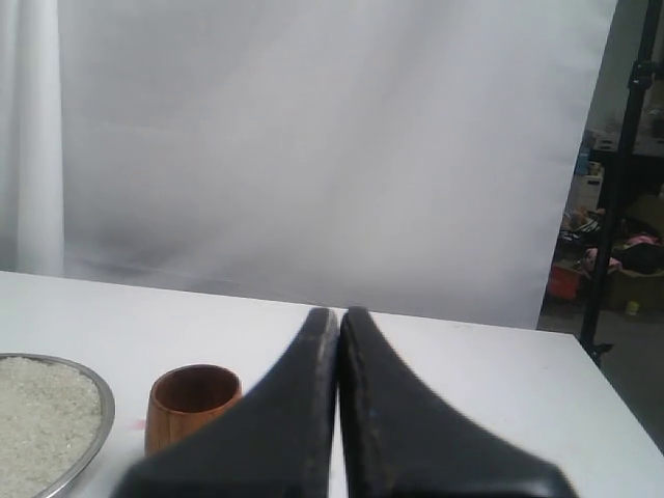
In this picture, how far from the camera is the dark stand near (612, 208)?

The camera depth at the dark stand near (612, 208) is 74.3cm.

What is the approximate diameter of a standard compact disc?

A standard compact disc is about 12 centimetres in diameter.

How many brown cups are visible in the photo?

One brown cup.

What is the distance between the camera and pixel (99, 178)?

The depth of pixel (99, 178) is 87.2cm.

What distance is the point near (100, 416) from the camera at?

The distance between the lens and the point near (100, 416) is 42.3cm.

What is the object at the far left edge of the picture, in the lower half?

It is a round, shallow container with a dark metallic rim, filled with pale, grainy material.

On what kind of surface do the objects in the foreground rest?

They rest on a plain white tabletop.

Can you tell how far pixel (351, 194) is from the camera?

The camera sees pixel (351, 194) at a depth of 80.7cm.

